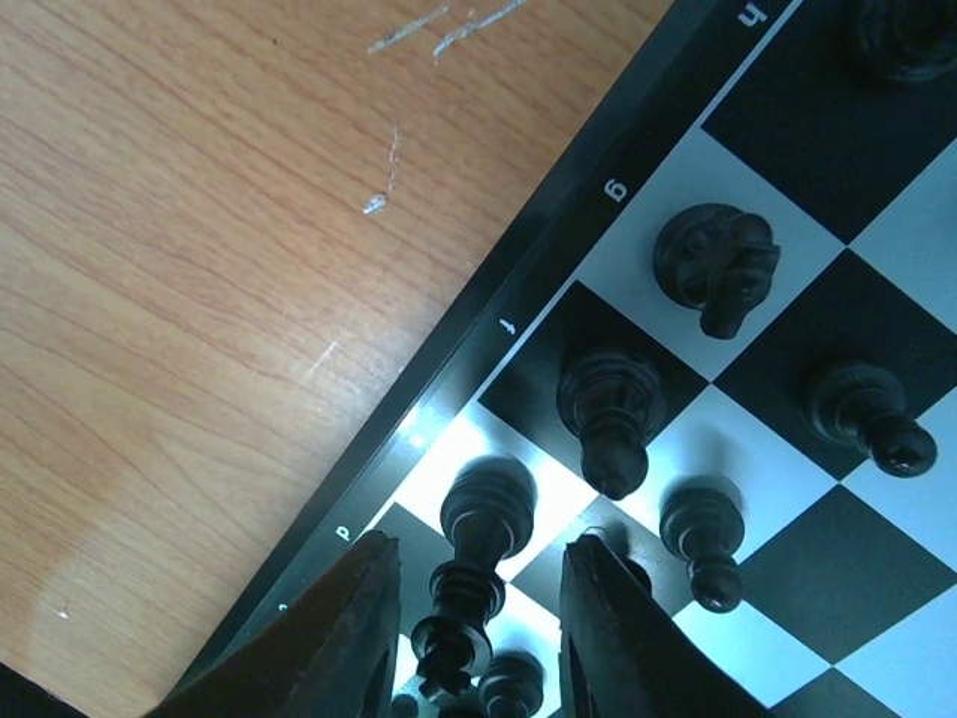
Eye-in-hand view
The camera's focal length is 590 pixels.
the depth at the black pawn at 703,524 in centimeters? Format: JSON
=> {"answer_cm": 10.8}
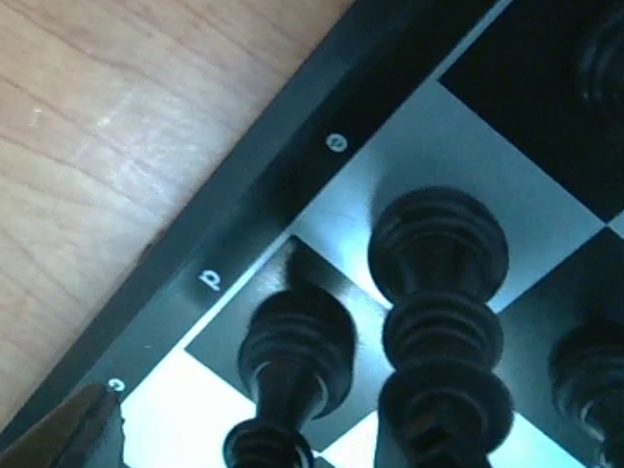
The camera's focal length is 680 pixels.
the depth at the black pawn at 609,386 in centimeters? Format: JSON
=> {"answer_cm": 9.4}
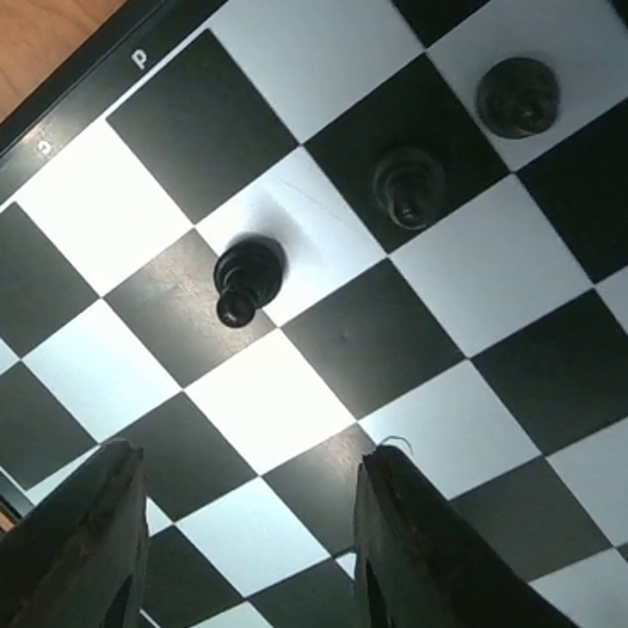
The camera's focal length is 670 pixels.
the depth at the board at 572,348 in centimeters? Format: JSON
=> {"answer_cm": 14.9}
